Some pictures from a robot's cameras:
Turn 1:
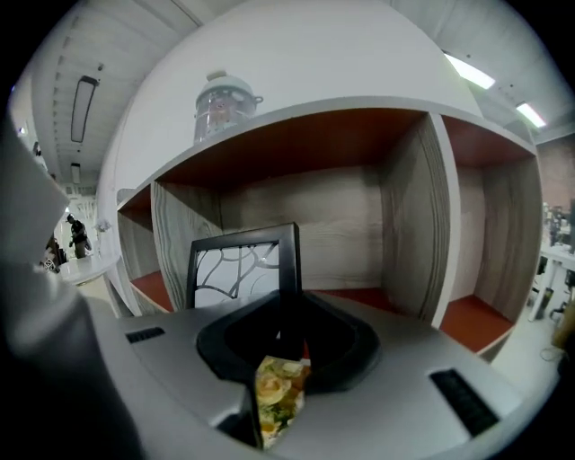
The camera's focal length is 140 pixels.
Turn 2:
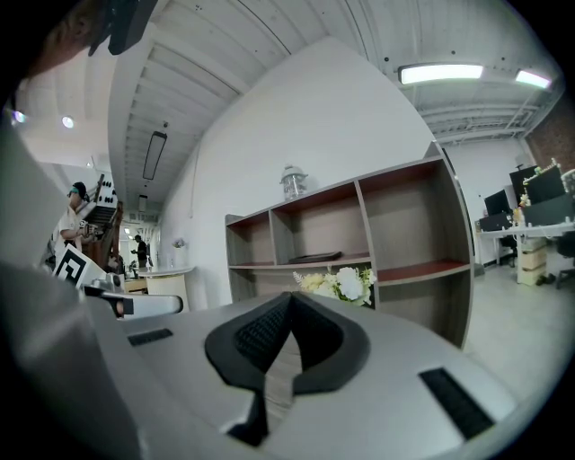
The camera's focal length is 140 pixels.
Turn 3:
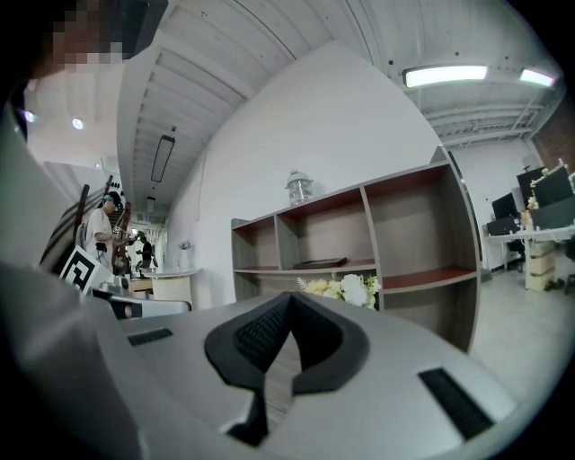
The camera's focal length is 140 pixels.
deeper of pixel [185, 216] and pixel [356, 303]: pixel [185, 216]
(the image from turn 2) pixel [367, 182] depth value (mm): 358
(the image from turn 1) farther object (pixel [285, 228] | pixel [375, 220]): pixel [375, 220]
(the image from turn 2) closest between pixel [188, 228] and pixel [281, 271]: pixel [281, 271]
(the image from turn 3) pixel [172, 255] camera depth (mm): 2430
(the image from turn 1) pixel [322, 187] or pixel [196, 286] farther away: pixel [322, 187]
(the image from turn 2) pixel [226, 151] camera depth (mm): 1058
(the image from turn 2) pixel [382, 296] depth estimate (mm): 381
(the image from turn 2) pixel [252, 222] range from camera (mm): 663
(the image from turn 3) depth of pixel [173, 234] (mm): 2504
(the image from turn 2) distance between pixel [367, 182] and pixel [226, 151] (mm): 1192
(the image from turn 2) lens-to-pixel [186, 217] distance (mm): 1526
